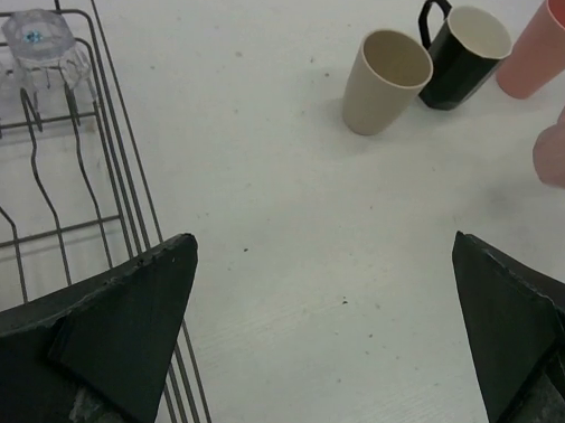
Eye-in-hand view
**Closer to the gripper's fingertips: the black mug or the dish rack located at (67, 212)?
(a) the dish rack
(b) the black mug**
a

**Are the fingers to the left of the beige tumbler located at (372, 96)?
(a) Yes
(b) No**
a

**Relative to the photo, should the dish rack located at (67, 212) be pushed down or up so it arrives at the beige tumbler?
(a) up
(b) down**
a

